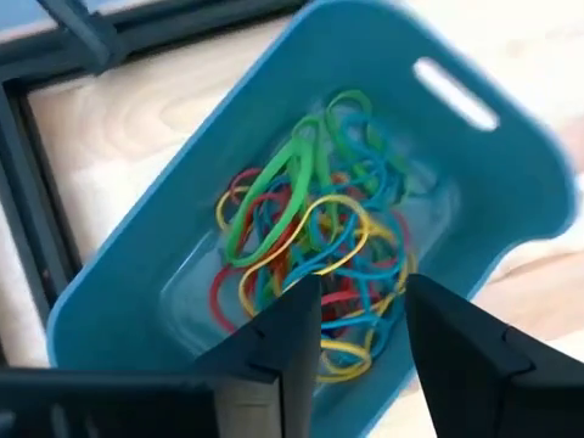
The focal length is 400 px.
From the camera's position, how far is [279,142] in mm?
223

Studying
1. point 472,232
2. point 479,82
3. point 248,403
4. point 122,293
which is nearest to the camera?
point 248,403

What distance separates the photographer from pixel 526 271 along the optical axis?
9.28 inches

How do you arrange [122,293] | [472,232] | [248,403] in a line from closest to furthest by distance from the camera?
[248,403] < [122,293] < [472,232]

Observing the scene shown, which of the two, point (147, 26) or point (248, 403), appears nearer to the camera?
point (248, 403)

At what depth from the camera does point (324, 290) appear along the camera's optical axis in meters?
0.204

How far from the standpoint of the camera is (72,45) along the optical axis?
206mm

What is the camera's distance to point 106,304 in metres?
0.177

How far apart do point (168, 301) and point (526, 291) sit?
21.5 centimetres

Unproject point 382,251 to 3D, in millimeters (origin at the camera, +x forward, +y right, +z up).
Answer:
(225, 53, -19)

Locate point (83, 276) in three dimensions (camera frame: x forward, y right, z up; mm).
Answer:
(154, -79, -22)

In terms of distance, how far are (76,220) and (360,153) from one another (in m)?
0.168

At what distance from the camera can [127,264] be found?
175 millimetres

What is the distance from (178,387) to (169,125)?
219 mm

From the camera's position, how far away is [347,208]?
0.704 feet

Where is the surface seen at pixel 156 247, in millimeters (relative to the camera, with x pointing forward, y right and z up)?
(190, -64, -14)

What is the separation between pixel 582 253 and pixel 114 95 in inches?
11.84

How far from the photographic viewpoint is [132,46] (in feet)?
0.716

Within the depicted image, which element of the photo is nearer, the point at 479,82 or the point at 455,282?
the point at 479,82

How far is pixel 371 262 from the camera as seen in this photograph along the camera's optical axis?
222 millimetres

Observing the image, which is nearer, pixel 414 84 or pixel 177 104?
pixel 414 84

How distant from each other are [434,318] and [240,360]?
43mm

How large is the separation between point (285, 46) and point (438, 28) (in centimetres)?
13.0
